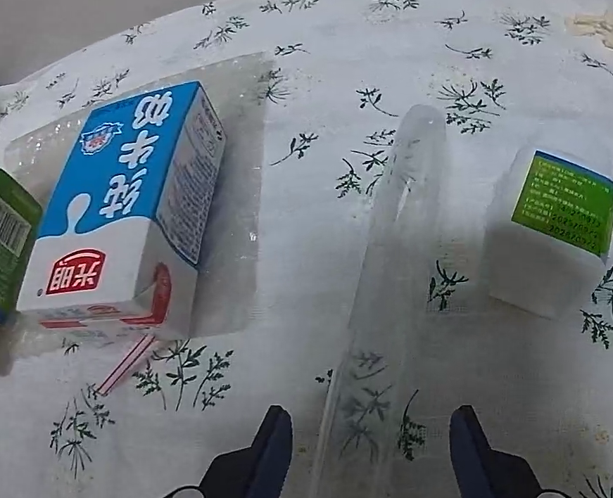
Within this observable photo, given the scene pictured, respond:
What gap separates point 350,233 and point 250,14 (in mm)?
234

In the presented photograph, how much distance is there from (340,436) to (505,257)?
8.2cm

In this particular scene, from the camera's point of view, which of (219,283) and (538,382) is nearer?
(538,382)

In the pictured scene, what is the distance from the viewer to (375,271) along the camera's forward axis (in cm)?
16.7

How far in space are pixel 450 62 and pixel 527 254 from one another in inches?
6.08

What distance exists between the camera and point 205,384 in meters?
0.160

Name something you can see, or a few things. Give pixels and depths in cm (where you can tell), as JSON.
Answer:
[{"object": "green label", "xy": [558, 234], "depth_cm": 11.3}, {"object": "pink striped straw", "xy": [125, 364], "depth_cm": 16.6}, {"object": "long clear plastic tube", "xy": [378, 333]}]

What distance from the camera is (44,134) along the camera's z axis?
0.303 meters

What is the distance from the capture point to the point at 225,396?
0.511ft

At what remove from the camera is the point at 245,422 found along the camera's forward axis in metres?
0.149

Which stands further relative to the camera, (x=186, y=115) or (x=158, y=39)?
(x=158, y=39)

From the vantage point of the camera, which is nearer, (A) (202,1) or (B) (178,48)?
(B) (178,48)

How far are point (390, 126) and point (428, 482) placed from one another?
0.529 feet

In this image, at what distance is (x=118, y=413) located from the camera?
0.162 meters

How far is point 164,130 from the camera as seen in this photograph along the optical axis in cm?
17.2

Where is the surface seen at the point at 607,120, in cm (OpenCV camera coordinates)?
(15.2, -7.5, 18.1)

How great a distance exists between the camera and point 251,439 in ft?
0.476

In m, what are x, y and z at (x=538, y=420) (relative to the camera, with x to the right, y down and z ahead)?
(0.077, 0.057, 0.122)
